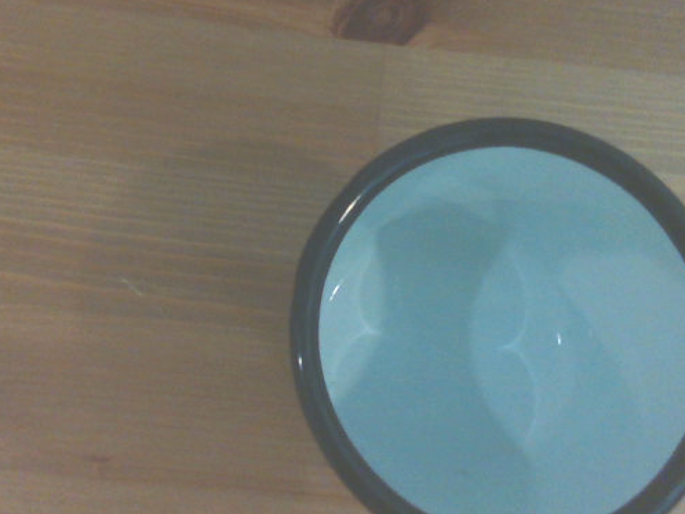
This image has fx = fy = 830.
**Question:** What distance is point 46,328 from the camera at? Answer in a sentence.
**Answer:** The camera is 9.4 inches from point 46,328.

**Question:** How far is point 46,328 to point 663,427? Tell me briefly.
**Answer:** 6.5 inches

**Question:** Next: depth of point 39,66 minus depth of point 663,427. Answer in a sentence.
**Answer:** It's 2.7 inches deeper.

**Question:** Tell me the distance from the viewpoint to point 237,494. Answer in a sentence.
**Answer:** It's roughly 9.3 inches from the lens.

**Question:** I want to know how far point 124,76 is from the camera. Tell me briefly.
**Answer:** Around 10.0 inches.

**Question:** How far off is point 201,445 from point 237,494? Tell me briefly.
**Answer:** roughly 0.7 inches

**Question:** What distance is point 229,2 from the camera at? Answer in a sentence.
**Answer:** The camera is 10.2 inches from point 229,2.

